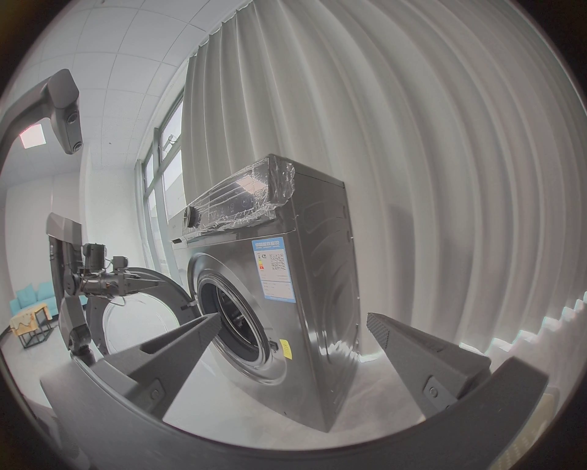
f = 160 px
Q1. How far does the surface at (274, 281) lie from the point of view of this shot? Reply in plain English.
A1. Measured from the camera, the surface at (274, 281) is 25.7 centimeters away.

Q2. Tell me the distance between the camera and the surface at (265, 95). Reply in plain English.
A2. The camera depth at the surface at (265, 95) is 71.7 centimeters.

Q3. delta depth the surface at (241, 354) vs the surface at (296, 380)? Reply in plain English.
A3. How much farther the surface at (241, 354) is than the surface at (296, 380) from the camera: 17.3 centimeters.

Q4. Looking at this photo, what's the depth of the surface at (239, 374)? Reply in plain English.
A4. Judging by eye, the surface at (239, 374) is 47.4 centimeters from the camera.

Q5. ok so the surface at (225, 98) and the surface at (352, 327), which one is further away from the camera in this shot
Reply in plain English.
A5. Comparing how far the surface at (225, 98) and the surface at (352, 327) are from the camera, the farther is the surface at (225, 98).

